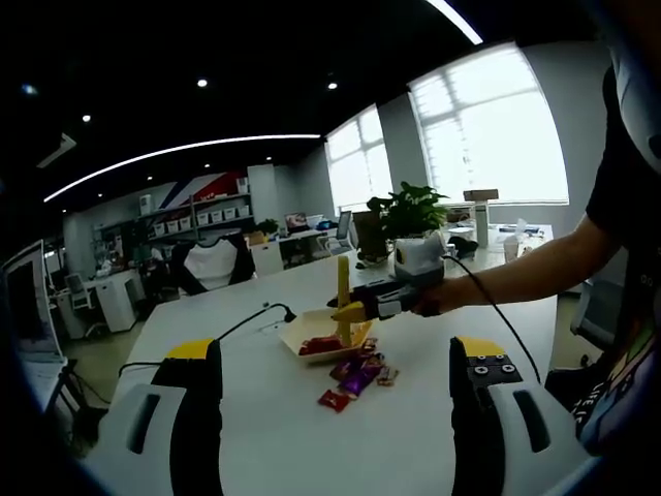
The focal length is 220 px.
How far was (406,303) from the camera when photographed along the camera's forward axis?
28.9 cm

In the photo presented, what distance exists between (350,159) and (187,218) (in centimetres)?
360.5

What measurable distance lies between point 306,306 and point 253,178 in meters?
4.782

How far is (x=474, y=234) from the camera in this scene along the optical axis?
3.413ft

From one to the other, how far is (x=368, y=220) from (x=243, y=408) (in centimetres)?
100.8

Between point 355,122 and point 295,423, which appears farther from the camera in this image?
point 355,122

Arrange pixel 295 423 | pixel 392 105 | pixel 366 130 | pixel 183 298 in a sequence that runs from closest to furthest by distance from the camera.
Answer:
pixel 295 423
pixel 183 298
pixel 392 105
pixel 366 130

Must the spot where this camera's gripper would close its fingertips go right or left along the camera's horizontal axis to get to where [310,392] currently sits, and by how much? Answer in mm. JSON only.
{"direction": "left", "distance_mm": 40}

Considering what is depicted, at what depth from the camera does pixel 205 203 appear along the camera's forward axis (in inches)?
165.26

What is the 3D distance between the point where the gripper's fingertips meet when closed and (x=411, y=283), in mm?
213

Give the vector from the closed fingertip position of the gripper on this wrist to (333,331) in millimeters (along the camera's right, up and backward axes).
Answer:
(-5, -150, -358)

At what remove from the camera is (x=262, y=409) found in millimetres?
255

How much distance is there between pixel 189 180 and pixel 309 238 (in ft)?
11.258

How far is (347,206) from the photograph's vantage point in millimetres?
3946

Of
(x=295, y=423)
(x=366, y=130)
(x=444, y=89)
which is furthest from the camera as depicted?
(x=366, y=130)

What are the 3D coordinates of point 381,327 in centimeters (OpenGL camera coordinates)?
(10.5, -18.9, -47.1)

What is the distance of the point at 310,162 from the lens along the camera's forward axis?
4.685 m

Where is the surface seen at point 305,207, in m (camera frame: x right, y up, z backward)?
(-0.763, 0.948, -5.250)

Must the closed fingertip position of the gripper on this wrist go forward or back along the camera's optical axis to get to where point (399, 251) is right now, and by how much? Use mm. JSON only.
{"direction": "forward", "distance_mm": 200}

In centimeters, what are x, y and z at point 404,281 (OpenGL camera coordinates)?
(10.7, -5.6, -32.5)

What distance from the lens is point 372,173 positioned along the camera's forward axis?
3.246 meters

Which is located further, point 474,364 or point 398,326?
point 398,326

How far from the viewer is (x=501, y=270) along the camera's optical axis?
26.1cm

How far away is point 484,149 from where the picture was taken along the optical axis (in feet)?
5.625

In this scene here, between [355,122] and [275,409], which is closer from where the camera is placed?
[275,409]

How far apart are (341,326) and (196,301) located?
0.816 metres

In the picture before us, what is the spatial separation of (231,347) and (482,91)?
2797mm
